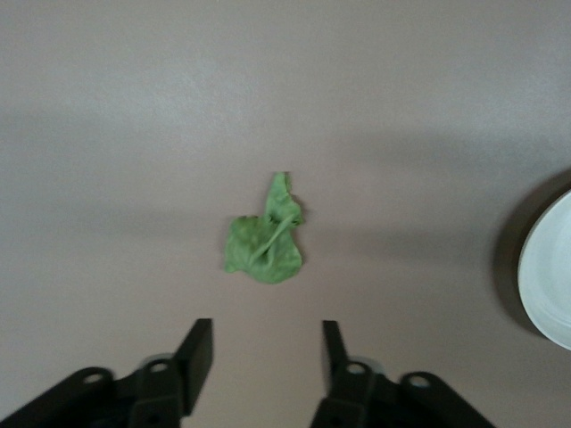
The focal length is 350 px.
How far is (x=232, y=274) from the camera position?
384 millimetres

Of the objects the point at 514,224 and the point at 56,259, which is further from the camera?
the point at 56,259

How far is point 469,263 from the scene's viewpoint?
0.360 m

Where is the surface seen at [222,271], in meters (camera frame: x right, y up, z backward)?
(-0.073, -0.060, -0.384)

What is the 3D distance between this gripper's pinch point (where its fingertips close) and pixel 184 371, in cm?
5.0

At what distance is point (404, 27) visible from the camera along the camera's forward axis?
31.0cm

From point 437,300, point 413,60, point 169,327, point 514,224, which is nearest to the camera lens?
point 413,60

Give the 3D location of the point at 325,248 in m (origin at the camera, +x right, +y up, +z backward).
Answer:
(0.039, -0.032, -0.368)

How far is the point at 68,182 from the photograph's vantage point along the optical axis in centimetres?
37.1

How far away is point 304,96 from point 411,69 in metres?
0.102

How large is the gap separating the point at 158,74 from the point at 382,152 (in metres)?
0.232

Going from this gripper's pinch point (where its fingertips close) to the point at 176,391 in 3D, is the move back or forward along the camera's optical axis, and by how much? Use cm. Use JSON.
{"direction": "back", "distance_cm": 5.9}

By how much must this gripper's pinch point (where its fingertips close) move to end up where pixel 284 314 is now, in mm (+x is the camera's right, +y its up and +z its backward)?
(6, -47, -227)

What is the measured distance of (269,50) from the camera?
323 mm

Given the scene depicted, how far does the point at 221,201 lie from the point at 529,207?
310 millimetres

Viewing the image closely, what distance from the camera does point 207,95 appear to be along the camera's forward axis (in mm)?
337

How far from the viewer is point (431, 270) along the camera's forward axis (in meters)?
0.365

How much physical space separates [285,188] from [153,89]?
0.537 ft

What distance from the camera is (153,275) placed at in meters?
0.391

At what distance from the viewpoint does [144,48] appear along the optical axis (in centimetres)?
33.1

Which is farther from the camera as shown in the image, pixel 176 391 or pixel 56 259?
pixel 56 259

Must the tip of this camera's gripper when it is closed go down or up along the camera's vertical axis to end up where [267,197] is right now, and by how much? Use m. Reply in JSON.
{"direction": "up", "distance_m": 0.083}

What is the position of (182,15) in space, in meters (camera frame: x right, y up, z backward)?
(-0.099, 0.190, -0.321)

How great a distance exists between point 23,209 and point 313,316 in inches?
13.63

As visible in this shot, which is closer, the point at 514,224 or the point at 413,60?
the point at 413,60

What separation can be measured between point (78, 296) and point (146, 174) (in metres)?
0.177

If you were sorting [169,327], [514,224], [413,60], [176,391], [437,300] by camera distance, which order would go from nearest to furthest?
[176,391] < [413,60] < [514,224] < [437,300] < [169,327]
